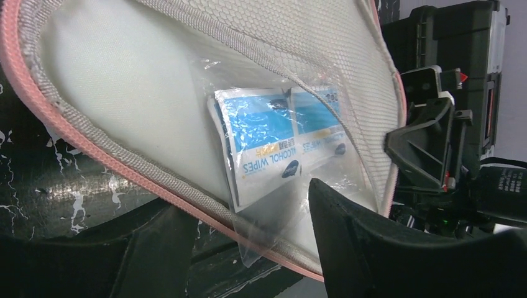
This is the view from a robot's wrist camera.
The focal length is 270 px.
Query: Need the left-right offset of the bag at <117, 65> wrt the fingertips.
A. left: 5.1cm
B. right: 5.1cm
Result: A.
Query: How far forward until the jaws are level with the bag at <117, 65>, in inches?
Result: 0.3in.
